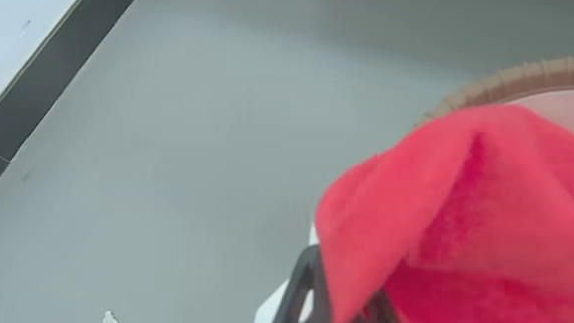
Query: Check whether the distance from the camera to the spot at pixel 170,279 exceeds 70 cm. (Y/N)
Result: N.
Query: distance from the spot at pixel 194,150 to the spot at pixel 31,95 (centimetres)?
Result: 19.9 cm.
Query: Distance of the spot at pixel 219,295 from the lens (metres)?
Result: 0.353 m.
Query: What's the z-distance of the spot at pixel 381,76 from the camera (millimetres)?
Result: 404 mm.
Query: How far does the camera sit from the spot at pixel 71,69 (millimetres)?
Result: 539 mm.
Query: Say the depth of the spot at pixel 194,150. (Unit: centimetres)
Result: 43.4 cm.
